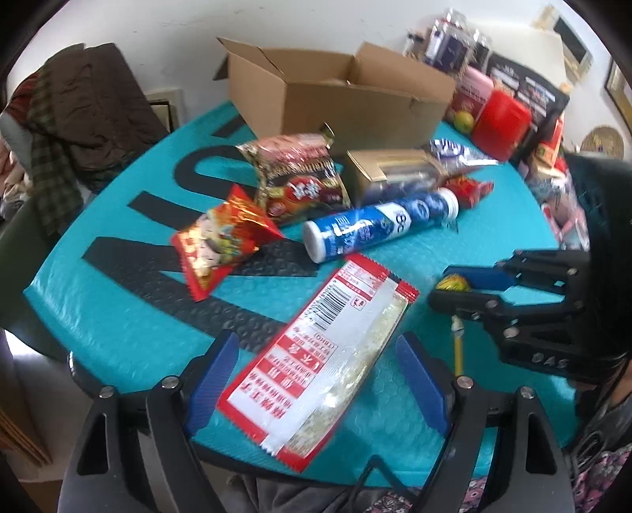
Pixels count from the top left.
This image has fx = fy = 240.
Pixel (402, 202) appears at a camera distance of 175 millimeters.
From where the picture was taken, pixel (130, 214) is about 154 millimeters away.
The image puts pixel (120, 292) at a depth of 120 millimeters.
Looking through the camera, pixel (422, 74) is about 243 millimeters away.
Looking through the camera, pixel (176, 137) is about 225 millimeters away.
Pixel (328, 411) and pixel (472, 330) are 129 millimeters apart.
